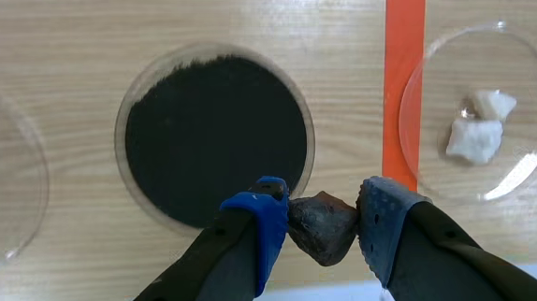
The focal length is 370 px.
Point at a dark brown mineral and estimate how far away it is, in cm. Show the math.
Pixel: (321, 229)
Edge pixels: (305, 252), (333, 196)
Apparent size = sqrt((333 - 305)^2 + (252 - 196)^2) = 63 px
True size: about 2.5 cm
Depth = focal length * true size / apparent size = 370 * 2.5 / 63 = 14.7 cm
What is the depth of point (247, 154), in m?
0.179
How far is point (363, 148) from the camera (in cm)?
19.0
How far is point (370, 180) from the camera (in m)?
0.140
